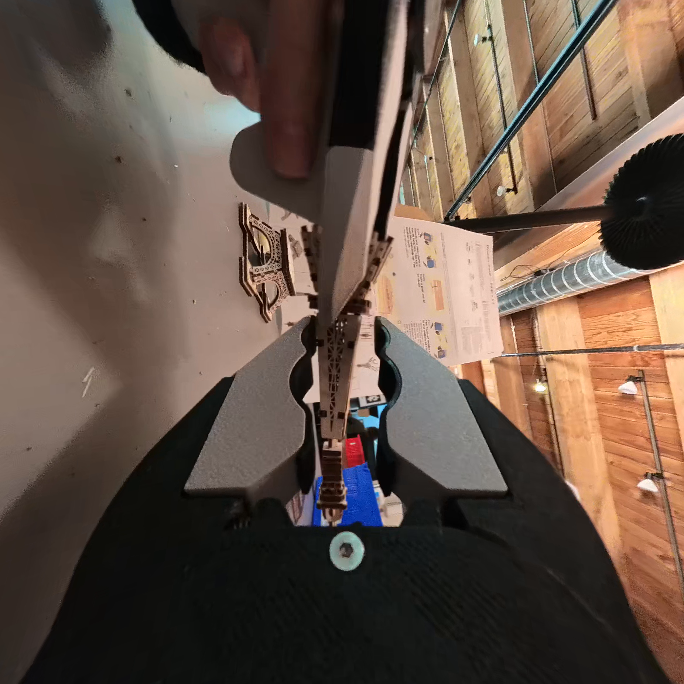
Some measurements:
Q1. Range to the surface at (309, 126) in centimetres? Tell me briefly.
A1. That's 10.0 cm.

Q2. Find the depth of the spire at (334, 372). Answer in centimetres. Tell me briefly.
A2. 13.9 cm, roughly.

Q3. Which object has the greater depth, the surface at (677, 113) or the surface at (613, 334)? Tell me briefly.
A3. The surface at (613, 334) sits farther back.

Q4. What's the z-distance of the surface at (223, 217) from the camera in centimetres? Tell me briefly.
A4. It's about 22.3 cm away.

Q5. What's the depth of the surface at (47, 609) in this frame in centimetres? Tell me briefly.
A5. Roughly 6.6 cm from the viewpoint.

